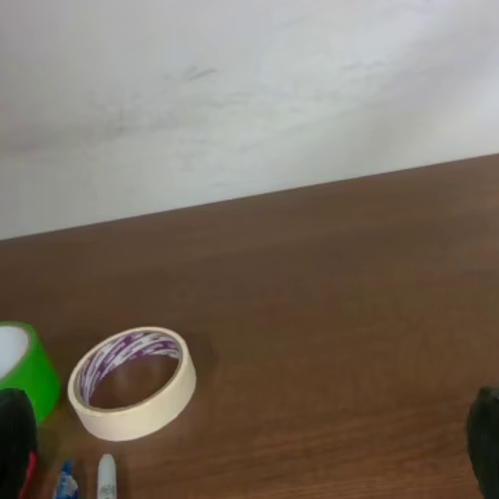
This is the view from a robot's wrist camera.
Input: To tow the whitish tape roll closer to the centre of the photo, which side of it should the rope be tied to, left or right?
Output: right
Input: If this photo were printed on thin paper and viewed from the front, which side would the whitish tape roll be on, right or left?
Output: left
